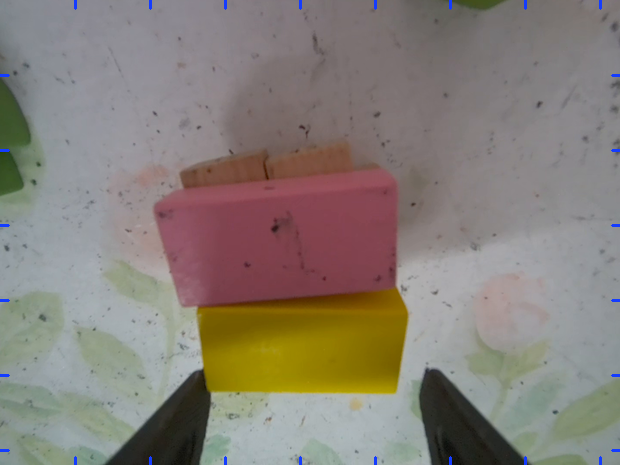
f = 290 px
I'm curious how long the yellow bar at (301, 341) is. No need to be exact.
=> About 6cm.
